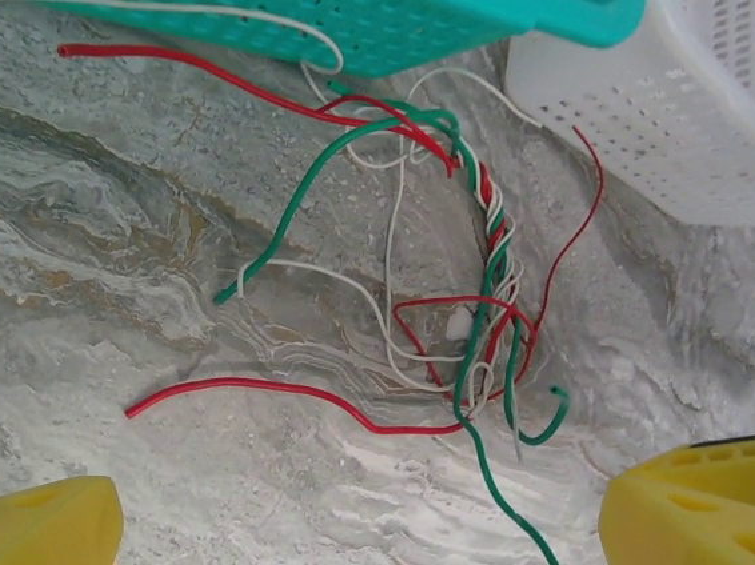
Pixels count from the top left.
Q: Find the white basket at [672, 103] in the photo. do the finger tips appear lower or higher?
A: lower
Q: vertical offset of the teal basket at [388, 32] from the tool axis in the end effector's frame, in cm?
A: up 8.1 cm
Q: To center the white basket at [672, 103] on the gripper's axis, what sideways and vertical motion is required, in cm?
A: right 13.7 cm, up 5.6 cm
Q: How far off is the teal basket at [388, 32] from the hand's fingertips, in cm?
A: 15.3 cm
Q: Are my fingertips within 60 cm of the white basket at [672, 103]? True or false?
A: true
